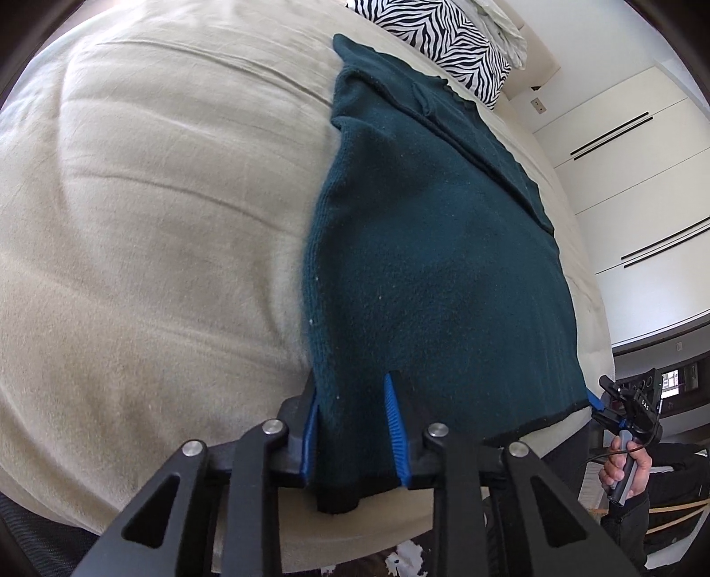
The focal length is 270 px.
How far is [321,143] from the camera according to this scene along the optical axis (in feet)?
0.46

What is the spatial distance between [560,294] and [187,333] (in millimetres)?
448

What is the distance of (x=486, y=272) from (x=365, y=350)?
0.456 ft

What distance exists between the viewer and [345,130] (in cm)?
15.4

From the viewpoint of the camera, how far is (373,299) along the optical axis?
133mm

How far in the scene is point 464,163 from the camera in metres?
0.26

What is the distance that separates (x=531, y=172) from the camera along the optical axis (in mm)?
537

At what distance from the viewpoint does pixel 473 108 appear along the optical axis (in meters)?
0.36

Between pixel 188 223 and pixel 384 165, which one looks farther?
pixel 384 165

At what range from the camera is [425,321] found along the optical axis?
0.15 metres

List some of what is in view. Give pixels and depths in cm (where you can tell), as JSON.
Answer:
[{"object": "dark teal knit garment", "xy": [425, 248], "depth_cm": 16.9}, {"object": "beige bed", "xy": [147, 230], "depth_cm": 7.8}, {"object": "zebra-print pillow", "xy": [439, 39]}]

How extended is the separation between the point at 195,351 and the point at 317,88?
20.3cm

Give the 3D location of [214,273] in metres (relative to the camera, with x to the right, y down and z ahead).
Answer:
(-0.051, -0.013, 0.091)

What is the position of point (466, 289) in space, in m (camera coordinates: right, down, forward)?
(0.078, -0.013, 0.180)

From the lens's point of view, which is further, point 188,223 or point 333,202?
point 333,202

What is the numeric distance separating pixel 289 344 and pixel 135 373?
0.06m

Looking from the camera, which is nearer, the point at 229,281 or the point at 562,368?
the point at 229,281

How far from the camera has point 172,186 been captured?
0.285 ft
